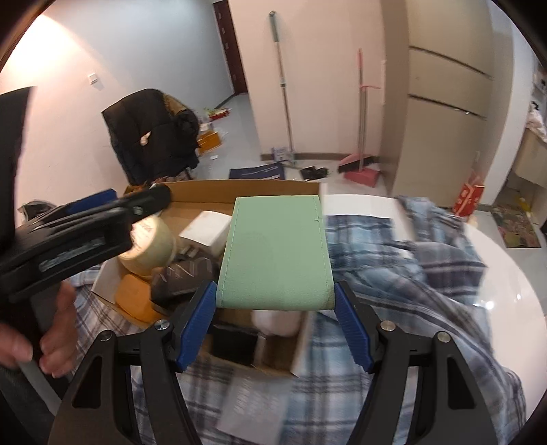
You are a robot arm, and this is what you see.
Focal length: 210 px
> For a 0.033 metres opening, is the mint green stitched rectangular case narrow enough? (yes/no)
no
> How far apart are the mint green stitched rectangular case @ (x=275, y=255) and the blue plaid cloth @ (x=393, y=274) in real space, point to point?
0.112 metres
